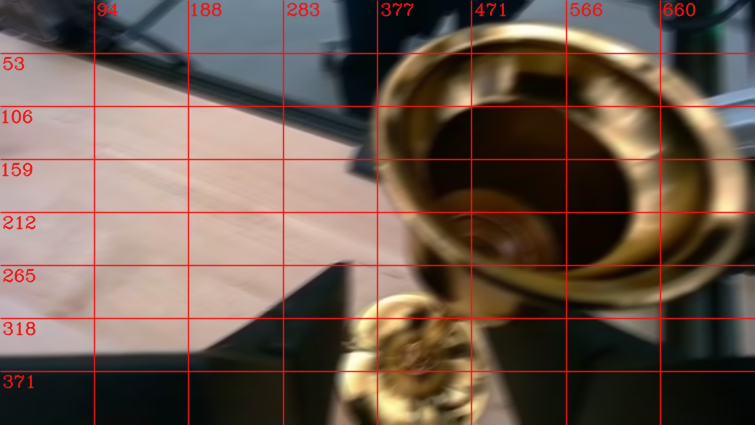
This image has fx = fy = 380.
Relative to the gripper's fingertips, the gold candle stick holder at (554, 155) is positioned 25 millimeters right, 41 millimeters up and 21 millimeters back.
